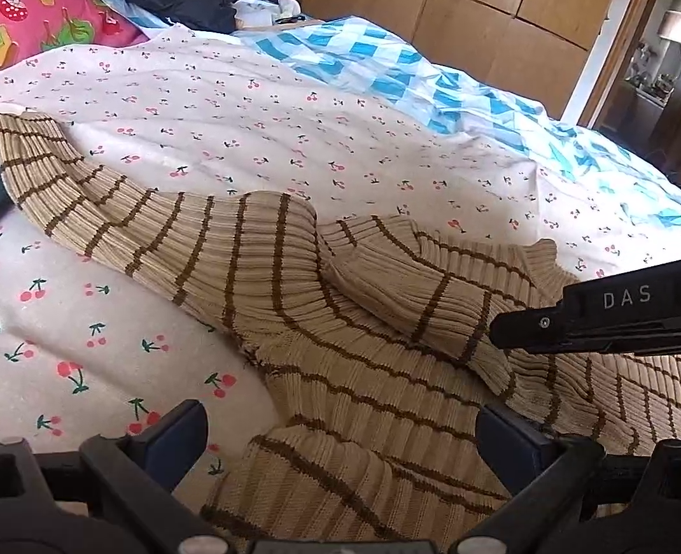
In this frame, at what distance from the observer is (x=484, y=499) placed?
0.17 m

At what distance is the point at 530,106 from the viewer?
107.8cm

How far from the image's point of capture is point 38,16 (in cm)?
43.3

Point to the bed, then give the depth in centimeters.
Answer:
(274, 130), 44.2 centimeters

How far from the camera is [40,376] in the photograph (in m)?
0.17

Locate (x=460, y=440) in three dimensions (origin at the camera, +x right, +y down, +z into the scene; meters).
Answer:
(0.056, 0.075, 0.207)

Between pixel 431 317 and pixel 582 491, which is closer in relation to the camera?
pixel 582 491

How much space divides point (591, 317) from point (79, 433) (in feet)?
0.65

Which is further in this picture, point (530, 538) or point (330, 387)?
point (330, 387)

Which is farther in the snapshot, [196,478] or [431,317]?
[431,317]

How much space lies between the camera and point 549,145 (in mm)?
709

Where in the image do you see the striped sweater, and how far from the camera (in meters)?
(338, 365), 0.222 meters

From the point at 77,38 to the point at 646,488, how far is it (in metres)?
0.68

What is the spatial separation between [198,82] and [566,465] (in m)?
0.53

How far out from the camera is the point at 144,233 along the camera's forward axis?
0.26 metres

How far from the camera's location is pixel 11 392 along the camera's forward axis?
153 millimetres

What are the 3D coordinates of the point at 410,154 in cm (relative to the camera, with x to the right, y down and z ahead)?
(7.6, -13.5, 50.7)

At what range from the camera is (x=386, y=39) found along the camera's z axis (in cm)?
105.1

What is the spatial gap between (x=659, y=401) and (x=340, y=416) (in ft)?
0.80
